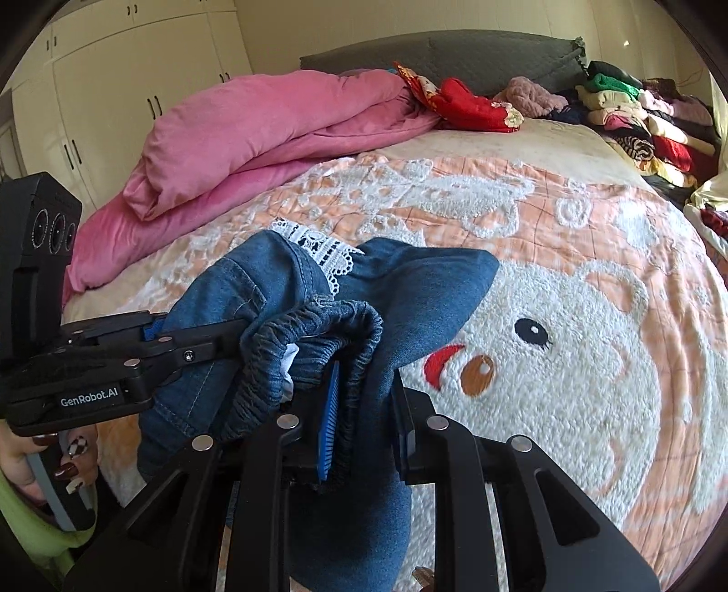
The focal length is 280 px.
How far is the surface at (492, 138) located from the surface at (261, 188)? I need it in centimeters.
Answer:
68.2
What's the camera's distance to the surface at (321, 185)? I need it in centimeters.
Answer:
48.6
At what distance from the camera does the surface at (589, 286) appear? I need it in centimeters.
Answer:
20.7
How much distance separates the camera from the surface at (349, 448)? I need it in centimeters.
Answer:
10.0
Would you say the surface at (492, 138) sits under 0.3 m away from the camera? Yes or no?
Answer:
no
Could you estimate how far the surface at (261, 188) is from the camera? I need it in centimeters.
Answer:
60.1
